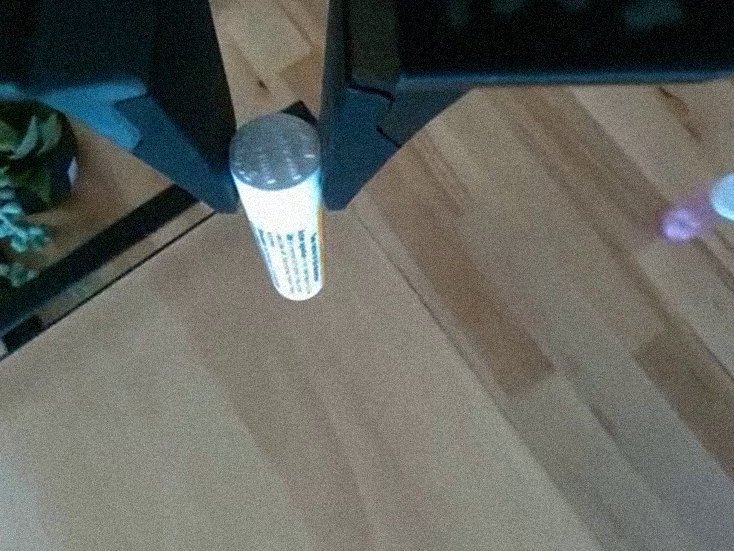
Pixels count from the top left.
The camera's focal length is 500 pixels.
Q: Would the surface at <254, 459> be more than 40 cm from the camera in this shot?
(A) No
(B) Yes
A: (A) No
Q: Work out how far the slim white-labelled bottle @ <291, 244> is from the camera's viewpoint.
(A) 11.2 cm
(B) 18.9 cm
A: (A) 11.2 cm
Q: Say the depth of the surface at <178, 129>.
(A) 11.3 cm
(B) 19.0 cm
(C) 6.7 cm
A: (C) 6.7 cm
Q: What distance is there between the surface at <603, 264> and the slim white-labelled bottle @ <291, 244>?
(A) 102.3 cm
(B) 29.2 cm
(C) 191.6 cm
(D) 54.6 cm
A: (B) 29.2 cm
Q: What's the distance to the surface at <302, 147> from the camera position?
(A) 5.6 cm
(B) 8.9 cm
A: (B) 8.9 cm
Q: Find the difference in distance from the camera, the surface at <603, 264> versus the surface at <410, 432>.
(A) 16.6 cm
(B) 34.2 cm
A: (A) 16.6 cm
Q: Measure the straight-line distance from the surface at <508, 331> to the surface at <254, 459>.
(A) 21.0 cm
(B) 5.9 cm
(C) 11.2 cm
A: (A) 21.0 cm
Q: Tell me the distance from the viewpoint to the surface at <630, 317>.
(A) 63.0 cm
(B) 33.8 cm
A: (B) 33.8 cm
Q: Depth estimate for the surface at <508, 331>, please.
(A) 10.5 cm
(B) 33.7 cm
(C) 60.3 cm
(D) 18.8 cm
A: (B) 33.7 cm
